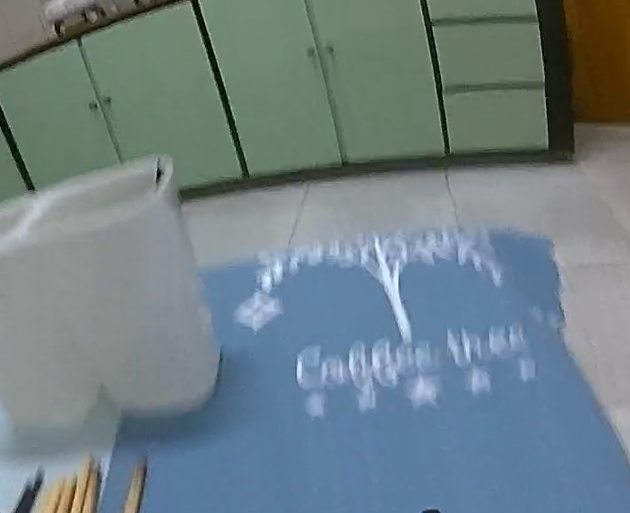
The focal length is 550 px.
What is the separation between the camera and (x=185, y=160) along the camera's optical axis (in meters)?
2.032

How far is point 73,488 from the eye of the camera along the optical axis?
244mm

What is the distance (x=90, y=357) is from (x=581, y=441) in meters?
0.259

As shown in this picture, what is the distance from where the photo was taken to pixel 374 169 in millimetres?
1978

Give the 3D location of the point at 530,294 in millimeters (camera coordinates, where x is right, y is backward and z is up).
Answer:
(142, -343, -19)

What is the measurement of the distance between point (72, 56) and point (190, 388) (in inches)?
76.67

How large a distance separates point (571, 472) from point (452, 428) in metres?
0.063

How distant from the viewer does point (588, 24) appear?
203.8cm

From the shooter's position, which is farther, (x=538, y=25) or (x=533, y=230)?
(x=538, y=25)

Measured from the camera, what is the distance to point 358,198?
1823 mm

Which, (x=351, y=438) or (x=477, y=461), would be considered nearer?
(x=477, y=461)

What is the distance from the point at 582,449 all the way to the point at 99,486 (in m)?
0.241

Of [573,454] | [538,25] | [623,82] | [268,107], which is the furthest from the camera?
[623,82]

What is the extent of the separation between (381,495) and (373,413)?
51 millimetres

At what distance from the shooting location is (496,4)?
5.258 ft

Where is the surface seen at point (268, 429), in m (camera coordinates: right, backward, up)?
(-0.023, -0.267, -0.087)

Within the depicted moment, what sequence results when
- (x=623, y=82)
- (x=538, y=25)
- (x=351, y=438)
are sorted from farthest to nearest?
(x=623, y=82)
(x=538, y=25)
(x=351, y=438)

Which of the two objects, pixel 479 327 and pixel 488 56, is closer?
pixel 479 327

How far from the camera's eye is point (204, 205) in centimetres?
202.3

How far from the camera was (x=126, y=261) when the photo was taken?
24.4 centimetres

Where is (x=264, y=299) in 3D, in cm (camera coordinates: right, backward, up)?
(-3.4, -37.4, -2.9)

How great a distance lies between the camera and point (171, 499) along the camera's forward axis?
234 mm
